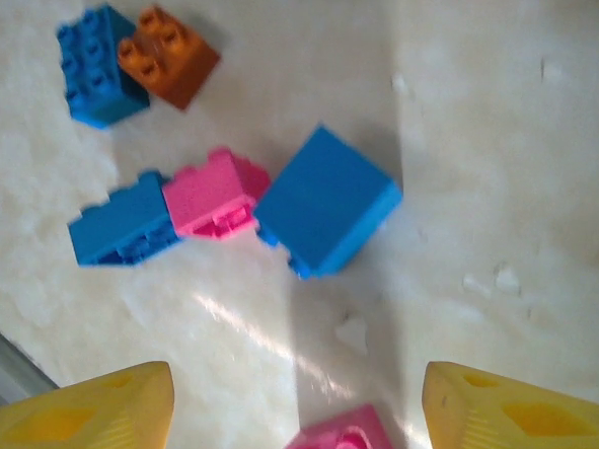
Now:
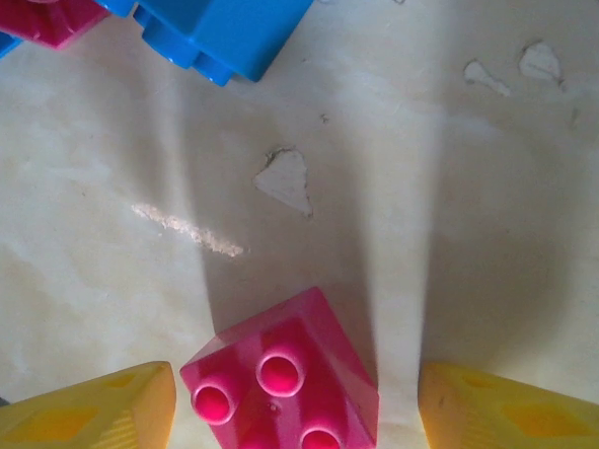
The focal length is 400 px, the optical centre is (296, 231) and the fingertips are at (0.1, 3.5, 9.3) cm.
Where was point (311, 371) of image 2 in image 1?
out of view
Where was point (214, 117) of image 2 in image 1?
[311, 289]
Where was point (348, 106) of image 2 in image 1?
[394, 293]
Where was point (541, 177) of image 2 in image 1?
[512, 347]
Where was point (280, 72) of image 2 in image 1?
[353, 270]
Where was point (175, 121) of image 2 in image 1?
[286, 287]
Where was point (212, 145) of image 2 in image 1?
[308, 305]
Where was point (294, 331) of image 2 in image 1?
[356, 432]
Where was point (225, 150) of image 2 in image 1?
[316, 310]
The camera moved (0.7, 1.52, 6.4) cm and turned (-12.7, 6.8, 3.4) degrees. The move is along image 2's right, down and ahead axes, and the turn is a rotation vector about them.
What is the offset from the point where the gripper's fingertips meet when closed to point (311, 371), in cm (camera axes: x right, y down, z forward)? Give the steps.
Same point in image 1: out of view, so can't triangulate
Depth: about 7.6 cm
Right of the camera = (x - centre x) * depth / focal length = (311 - 296) * 7.6 / 400 = 0.3 cm
Down from the camera = (y - centre y) * depth / focal length = (371 - 231) * 7.6 / 400 = 2.7 cm
From the fingertips = (right, down, depth) - fingertips = (0.3, 2.7, 7.6) - (0.1, 3.5, 9.3) = (0.2, -0.8, -1.7) cm
Would the fingertips close on that exact spot? maybe
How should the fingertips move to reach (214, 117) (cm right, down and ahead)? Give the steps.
Same point in image 1: (311, 289)
Lens distortion: small
Corrected for the turn = (311, 289) rotated by (12.7, -6.8, -3.4) degrees = (264, 200)
Shift in y = 200 - 117 = 83 px
Pixels from centre = 200 - 231 = -31 px
Depth = (focal length * move down - pixels from centre * move ahead) / shift = (400 * 1.52 - (-31) * 6.4) / 83 = (608 - (-198.4)) / 83 = 806.4 / 83 = 9.7 cm
Right of the camera = (x - centre x) * depth / focal length = (214 - 296) * 9.7 / 400 = -2.0 cm
Down from the camera = (y - centre y) * depth / focal length = (117 - 231) * 9.7 / 400 = -2.8 cm
From the fingertips = (right, down, depth) - fingertips = (-2.0, -2.8, 9.7) - (0.1, 3.5, 9.3) = (-2.1, -6.3, 0.4) cm
Would the fingertips close on that exact spot? no
